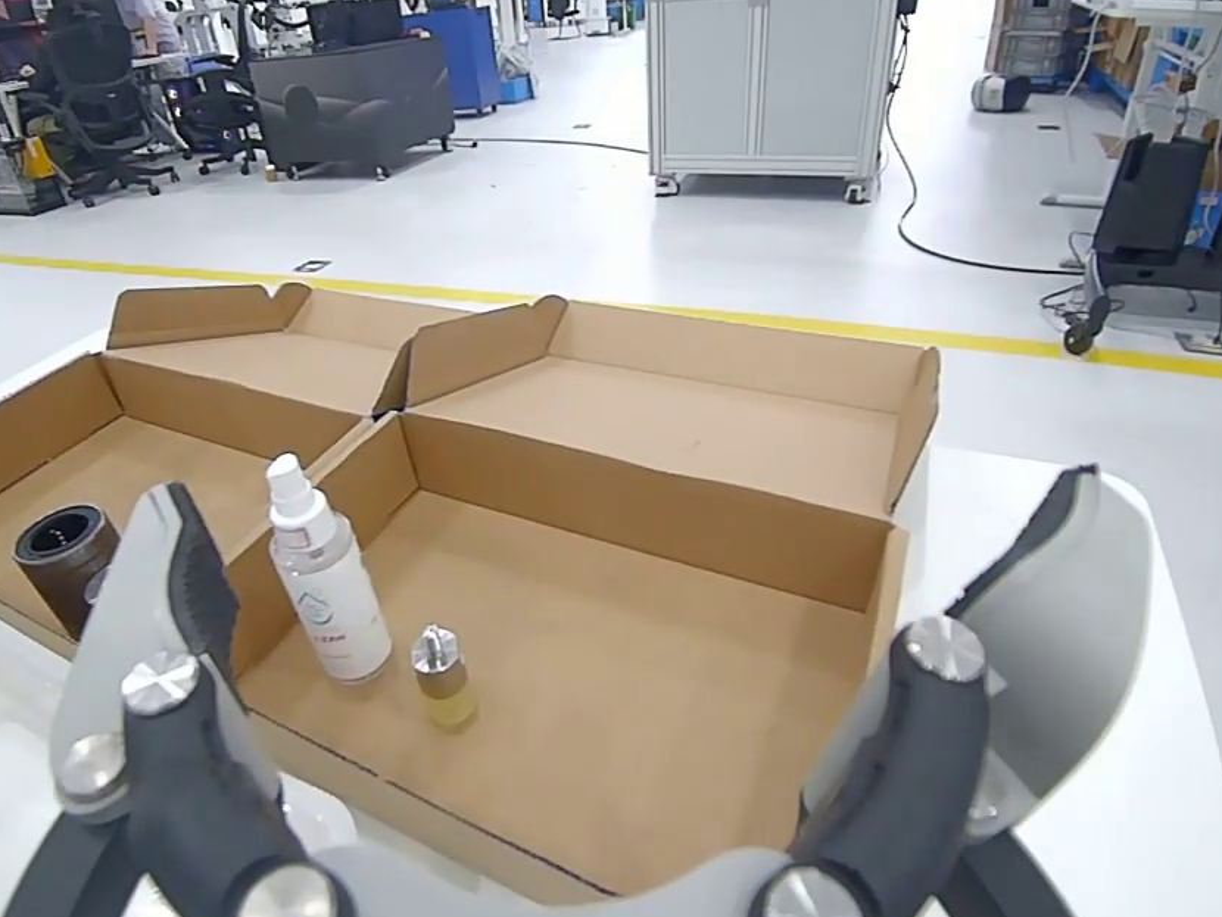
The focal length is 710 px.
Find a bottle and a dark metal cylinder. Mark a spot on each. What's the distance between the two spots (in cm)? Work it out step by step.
Bottle: at (315, 546), depth ≈ 32.8 cm
Dark metal cylinder: at (59, 579), depth ≈ 34.3 cm
Gap in the image plane ≈ 13.5 cm
Depth gap = 34.3 - 32.8 = 1.5 cm
Distance = √(gap in the image plane² + depth gap²) = √(13.5² + 1.5²) = 13.6 cm
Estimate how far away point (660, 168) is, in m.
2.650
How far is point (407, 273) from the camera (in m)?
2.428
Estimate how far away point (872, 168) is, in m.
2.415
